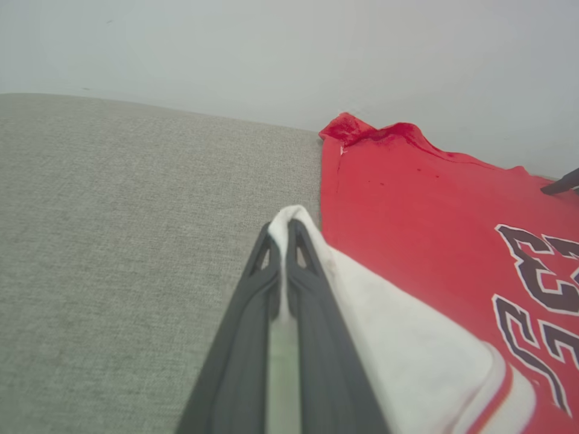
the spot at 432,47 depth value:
17.1 in
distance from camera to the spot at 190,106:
20.3 in
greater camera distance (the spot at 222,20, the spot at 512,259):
the spot at 222,20
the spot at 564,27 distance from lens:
15.9 in
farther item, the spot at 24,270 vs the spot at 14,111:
the spot at 14,111
